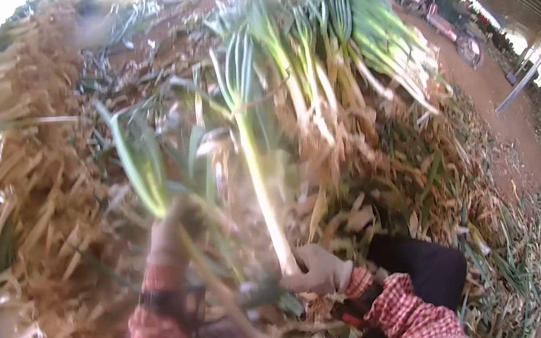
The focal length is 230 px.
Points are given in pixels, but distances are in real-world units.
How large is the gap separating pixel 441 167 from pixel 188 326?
1078mm

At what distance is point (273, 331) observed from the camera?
54.5 centimetres

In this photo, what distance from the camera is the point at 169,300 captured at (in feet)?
0.852

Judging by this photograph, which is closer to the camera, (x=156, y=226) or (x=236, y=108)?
(x=156, y=226)

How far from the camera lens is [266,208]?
0.371 meters

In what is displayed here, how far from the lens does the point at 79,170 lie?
757 millimetres

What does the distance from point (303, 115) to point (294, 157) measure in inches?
4.27

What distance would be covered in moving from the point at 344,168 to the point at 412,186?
50.2 cm

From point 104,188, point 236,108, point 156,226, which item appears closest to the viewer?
point 156,226

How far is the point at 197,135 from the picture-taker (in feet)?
1.999

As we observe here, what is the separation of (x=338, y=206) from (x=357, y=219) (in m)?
0.099

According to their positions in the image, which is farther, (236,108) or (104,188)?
(104,188)

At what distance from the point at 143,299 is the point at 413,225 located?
85.4 centimetres

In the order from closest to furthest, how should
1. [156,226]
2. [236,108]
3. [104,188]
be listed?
1. [156,226]
2. [236,108]
3. [104,188]

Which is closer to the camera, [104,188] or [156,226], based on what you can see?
[156,226]

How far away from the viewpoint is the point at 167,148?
2.880ft

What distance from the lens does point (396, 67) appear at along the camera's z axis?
2.777ft

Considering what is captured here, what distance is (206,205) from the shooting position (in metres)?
0.731

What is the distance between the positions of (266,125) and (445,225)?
79.1 centimetres

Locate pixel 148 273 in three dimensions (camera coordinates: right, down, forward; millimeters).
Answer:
(-181, 150, 274)

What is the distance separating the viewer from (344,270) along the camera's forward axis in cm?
31.1

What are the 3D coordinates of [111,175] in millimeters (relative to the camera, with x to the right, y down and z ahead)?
(-712, 10, 842)

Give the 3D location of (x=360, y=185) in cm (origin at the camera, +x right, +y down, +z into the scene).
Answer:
(35.4, 5.9, 84.9)
